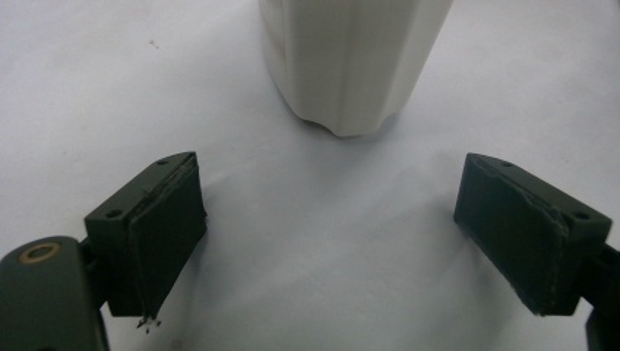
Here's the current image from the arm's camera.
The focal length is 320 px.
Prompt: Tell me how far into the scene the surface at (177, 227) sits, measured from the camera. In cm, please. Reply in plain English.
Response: 8cm.

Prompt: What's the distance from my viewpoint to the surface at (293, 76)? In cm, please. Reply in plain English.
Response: It's roughly 9cm from the lens.

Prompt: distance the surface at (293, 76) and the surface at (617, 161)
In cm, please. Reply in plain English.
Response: My estimate is 12cm.

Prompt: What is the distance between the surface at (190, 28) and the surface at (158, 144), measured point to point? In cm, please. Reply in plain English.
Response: That's roughly 6cm.

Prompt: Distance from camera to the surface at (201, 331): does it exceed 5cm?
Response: Yep

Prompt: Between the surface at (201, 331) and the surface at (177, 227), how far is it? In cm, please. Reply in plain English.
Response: Looks like 3cm.

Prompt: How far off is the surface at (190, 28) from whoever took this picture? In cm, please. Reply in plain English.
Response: Roughly 14cm.

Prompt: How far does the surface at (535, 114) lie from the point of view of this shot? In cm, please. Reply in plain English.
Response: 12cm from the camera.

